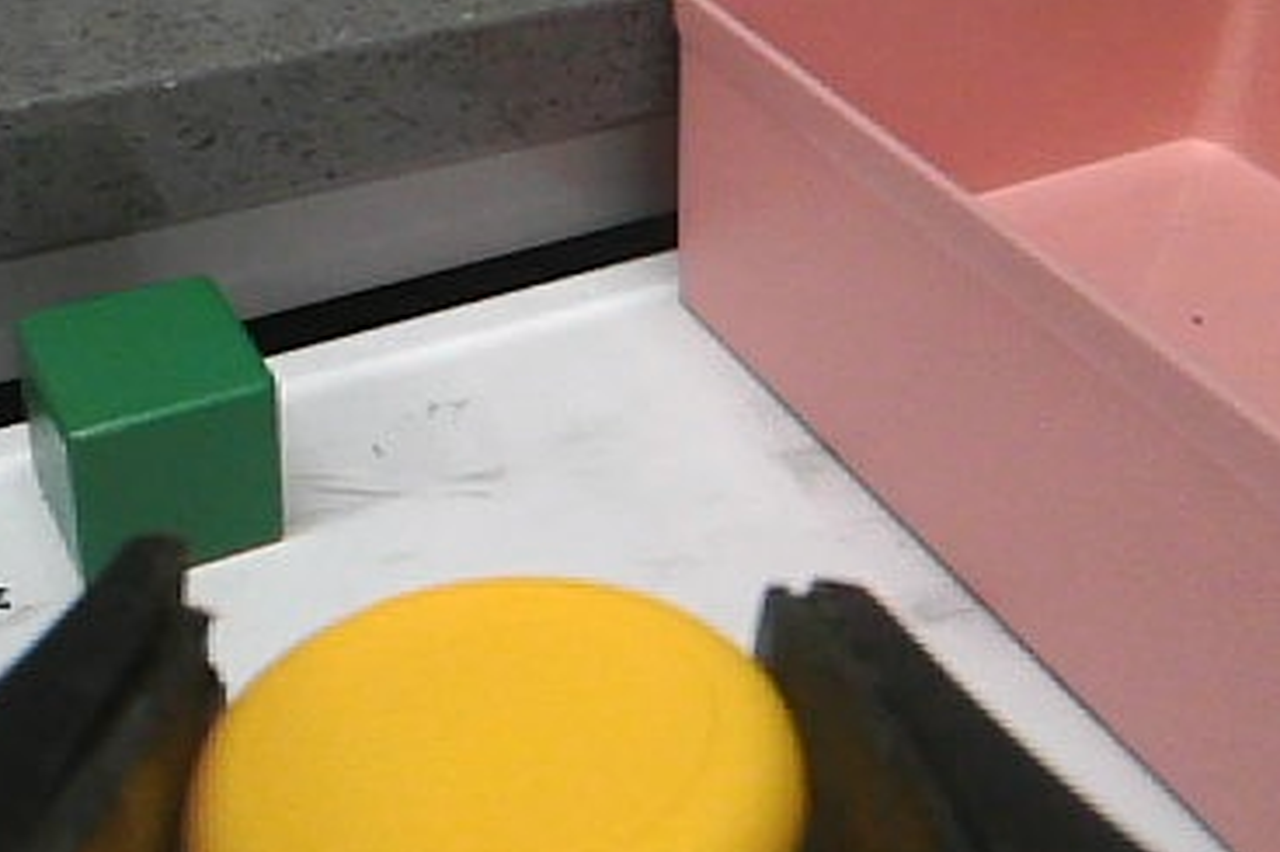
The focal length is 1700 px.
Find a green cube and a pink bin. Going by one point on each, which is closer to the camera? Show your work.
Green cube: pixel (151, 401), depth ≈ 38.1 cm
Pink bin: pixel (1163, 220), depth ≈ 54.9 cm
Comparison: 38.1 < 54.9
Closer to the camera: green cube
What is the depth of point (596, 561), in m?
0.41
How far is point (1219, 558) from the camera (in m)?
0.33
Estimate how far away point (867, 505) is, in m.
0.43
